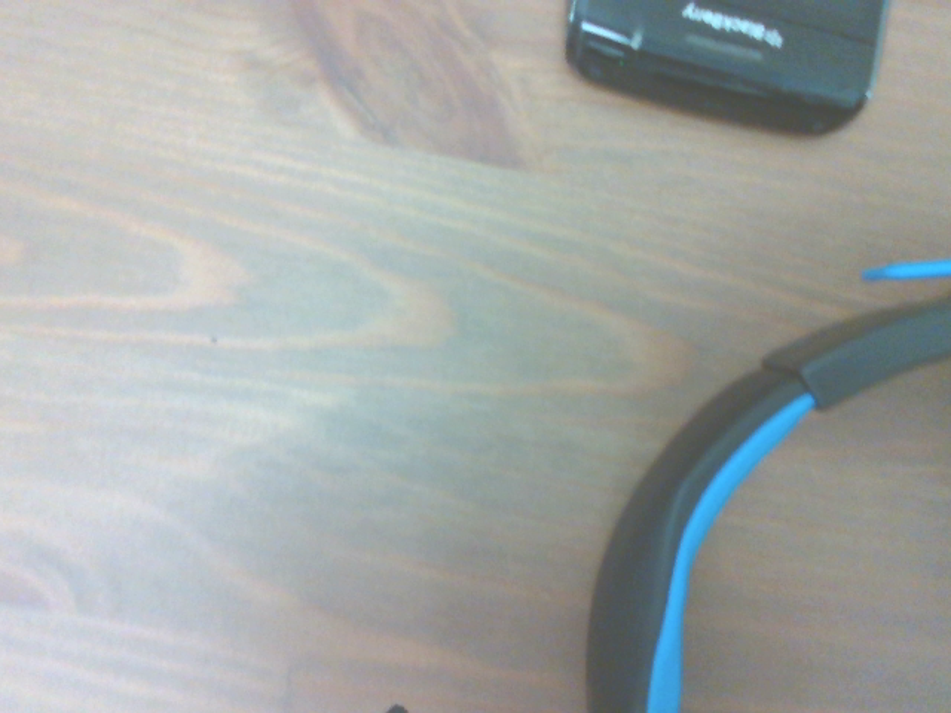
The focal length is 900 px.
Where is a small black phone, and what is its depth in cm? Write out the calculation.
Position in the image: (725, 51)
Endpoints: (572, 66), (878, 66)
Apparent size = 878 - 572 = 306 px
Physical size ~ 5.7 cm
Depth = focal length * physical size / apparent size = 900 * 5.7 / 306 = 16.8 cm
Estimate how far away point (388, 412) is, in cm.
16.9
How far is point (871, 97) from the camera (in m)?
0.18
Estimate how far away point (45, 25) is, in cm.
16.9
